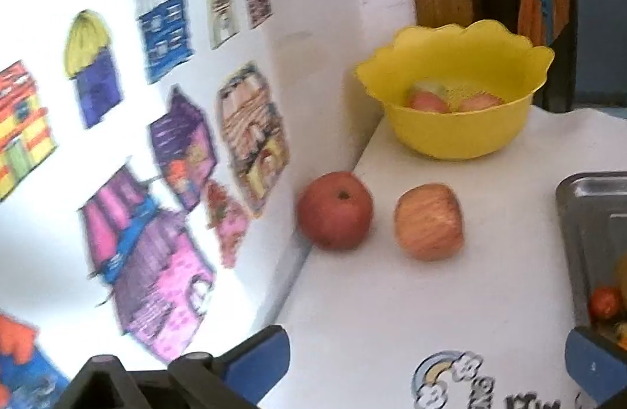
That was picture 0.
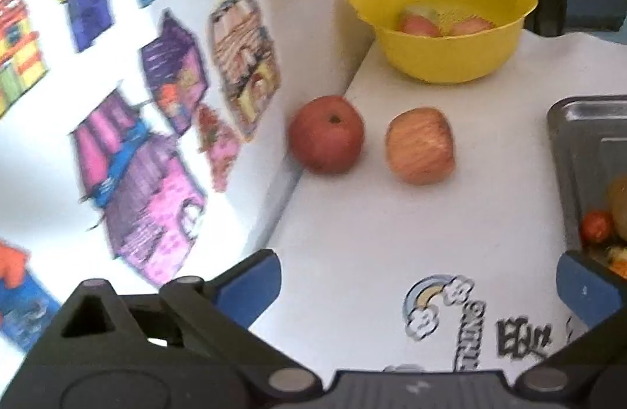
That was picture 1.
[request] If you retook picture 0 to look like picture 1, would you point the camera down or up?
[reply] down
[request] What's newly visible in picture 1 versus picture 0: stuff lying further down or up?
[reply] down
